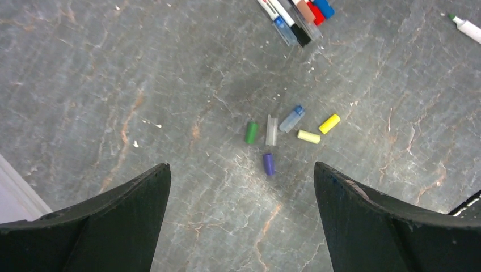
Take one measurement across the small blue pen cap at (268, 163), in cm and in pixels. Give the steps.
Physical span ≈ 3.2 cm
Opposite edges: (267, 153), (270, 175)
Span in pixels = sqrt((270 - 267)^2 + (175 - 153)^2) = 22 px
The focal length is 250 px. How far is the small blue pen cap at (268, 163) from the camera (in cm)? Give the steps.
Depth = focal length * physical span / span in pixels = 250 * 3.2 / 22 = 36.4 cm
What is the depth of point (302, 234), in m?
0.369
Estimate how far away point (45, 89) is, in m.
0.382
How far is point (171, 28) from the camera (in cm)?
35.9
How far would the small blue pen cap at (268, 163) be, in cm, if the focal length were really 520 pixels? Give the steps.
Depth = focal length * physical span / span in pixels = 520 * 3.2 / 22 = 75.6 cm
